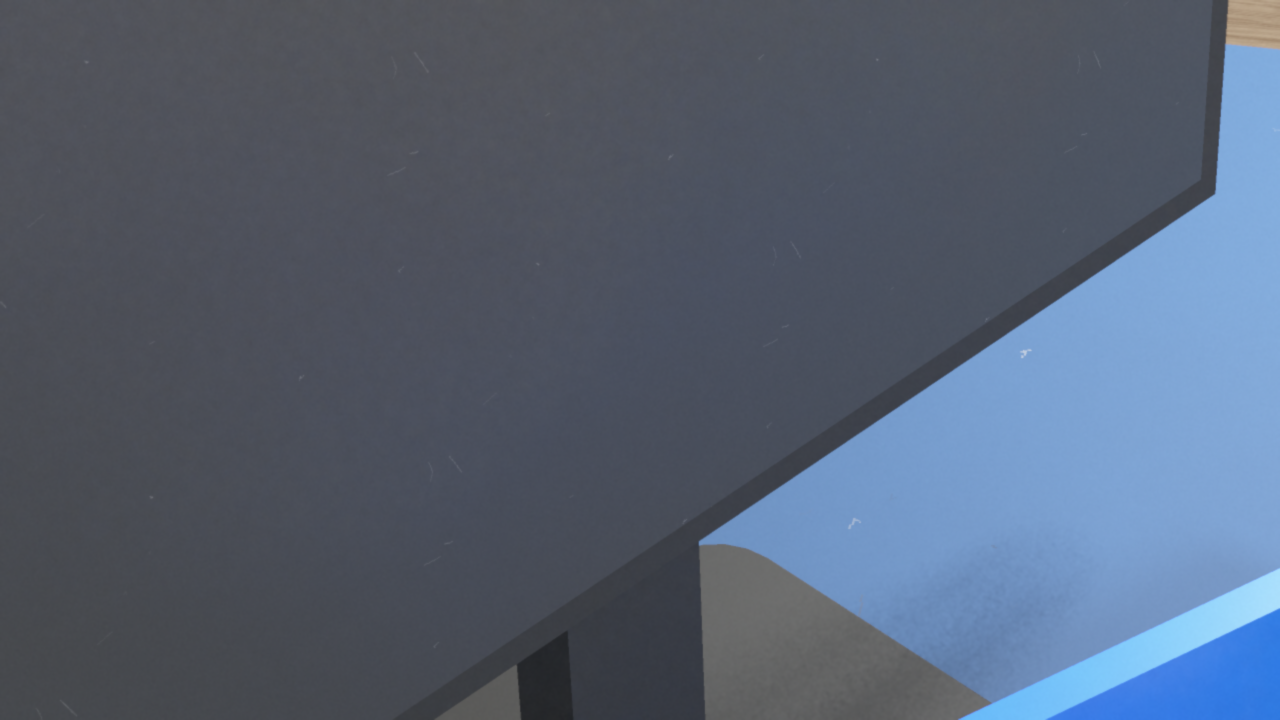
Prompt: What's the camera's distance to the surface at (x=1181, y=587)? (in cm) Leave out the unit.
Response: 133

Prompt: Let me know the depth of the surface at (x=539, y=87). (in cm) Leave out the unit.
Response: 104

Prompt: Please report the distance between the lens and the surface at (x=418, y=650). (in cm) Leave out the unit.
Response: 112

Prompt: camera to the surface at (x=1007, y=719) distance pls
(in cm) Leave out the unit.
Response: 112

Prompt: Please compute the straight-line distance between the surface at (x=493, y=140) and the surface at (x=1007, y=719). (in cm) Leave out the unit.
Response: 23

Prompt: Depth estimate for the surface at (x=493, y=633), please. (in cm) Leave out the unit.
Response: 114

